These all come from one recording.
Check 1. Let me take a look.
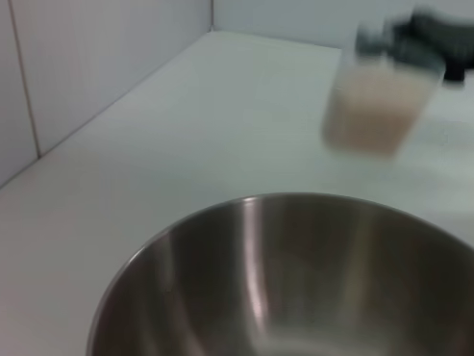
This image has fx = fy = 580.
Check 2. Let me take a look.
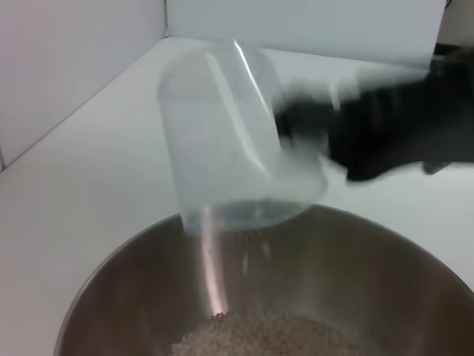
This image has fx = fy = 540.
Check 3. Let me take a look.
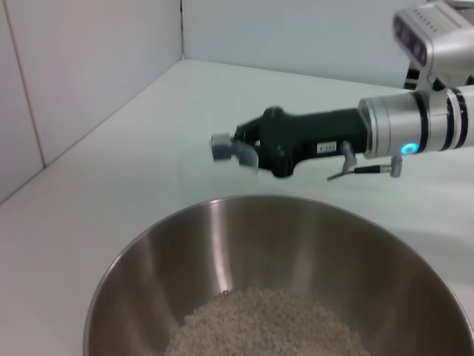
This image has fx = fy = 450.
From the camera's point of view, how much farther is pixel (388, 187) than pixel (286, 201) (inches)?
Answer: Approximately 5.7 inches
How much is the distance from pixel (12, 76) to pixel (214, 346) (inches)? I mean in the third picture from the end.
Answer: Approximately 11.5 inches
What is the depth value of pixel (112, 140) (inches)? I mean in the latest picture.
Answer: Approximately 23.3 inches
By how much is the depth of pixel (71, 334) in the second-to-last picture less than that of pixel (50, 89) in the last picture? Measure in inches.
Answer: 9.4 inches
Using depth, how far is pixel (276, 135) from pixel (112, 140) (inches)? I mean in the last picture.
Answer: Approximately 11.0 inches
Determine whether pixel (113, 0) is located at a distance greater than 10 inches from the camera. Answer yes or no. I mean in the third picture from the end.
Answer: Yes
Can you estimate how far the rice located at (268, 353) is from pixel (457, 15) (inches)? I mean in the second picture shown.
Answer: Approximately 54.9 inches
